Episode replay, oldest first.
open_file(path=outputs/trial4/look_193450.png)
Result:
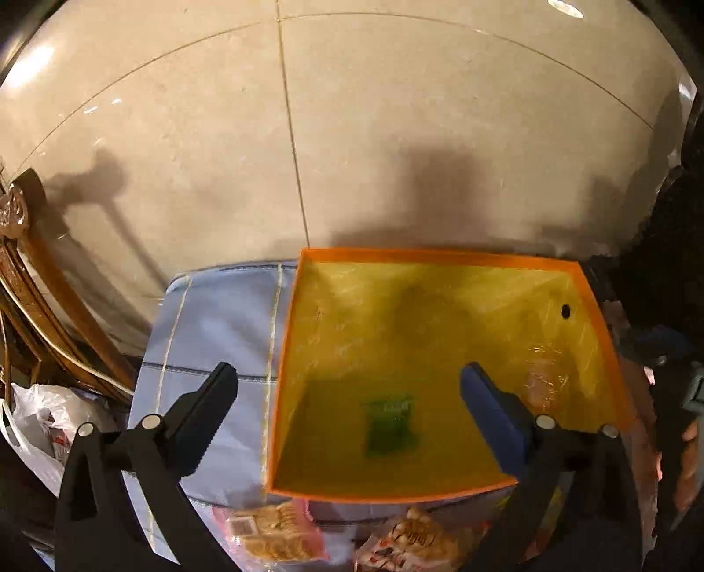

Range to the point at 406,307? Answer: Close to 31.3 centimetres.
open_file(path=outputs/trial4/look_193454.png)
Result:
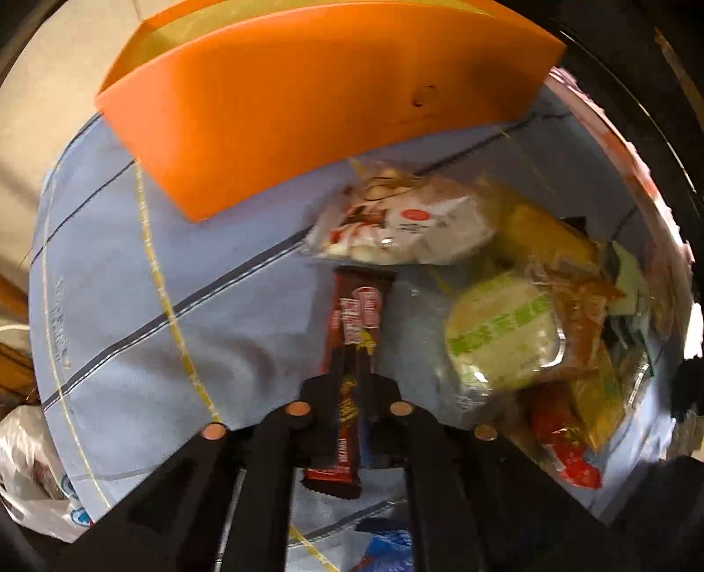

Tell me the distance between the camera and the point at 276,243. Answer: I'd estimate 17.6 centimetres.
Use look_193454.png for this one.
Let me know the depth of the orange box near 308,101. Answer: The camera is 11.1 centimetres from the orange box near 308,101.
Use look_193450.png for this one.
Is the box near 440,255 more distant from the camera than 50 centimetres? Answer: Nope.
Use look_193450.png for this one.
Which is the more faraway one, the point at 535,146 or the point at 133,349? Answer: It's the point at 133,349.
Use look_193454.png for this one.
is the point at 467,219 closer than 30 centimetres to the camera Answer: Yep.
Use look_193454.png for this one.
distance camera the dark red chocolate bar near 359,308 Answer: Roughly 14.6 centimetres from the viewpoint.
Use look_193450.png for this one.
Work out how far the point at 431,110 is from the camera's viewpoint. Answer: 19.6 centimetres from the camera.
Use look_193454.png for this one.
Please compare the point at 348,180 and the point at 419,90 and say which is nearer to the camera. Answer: The point at 419,90, it seems.
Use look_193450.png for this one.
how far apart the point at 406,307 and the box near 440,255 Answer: Just about 8.4 centimetres.
